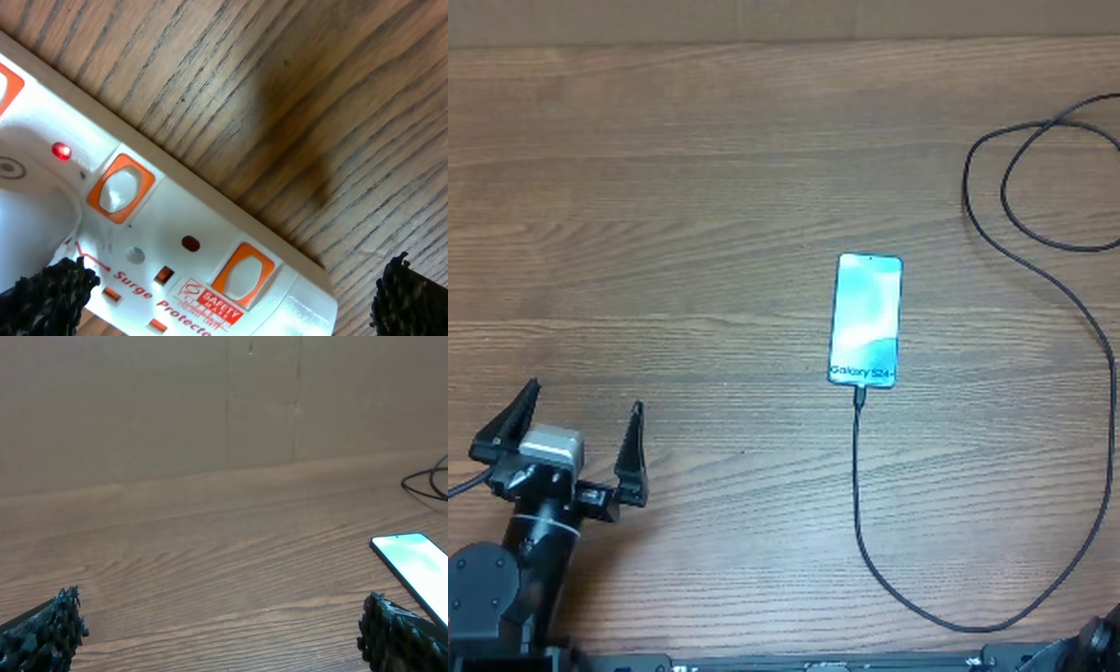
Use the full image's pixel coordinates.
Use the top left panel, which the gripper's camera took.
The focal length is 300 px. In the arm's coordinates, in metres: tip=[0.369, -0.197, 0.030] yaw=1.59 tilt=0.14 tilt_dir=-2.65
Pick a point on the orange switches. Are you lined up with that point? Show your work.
Orange switches: at (122, 187)
Where the gripper would land: (238, 247)
Gap right in the image ≈ -0.041 m
Gap up in the image ≈ 0.024 m
Image right, in the arm's axes = (cos(yaw), sin(yaw)) = (cos(1.59), sin(1.59)) = (-0.019, 1.000)
Image up, in the arm's axes = (-sin(yaw), cos(yaw)) = (-1.000, -0.019)
Move = gap right × image right + gap up × image up = -0.041 × (-0.019, 1.000) + 0.024 × (-1.000, -0.019) = (-0.023, -0.041) m
Target = tip + move = (0.369, -0.197) + (-0.023, -0.041) = (0.346, -0.238) m
Length of the move = √((-0.023)² + (-0.041)²) = 0.047 m
Lined up (within 0.02 m)? 0.047 ≥ 0.02, so no
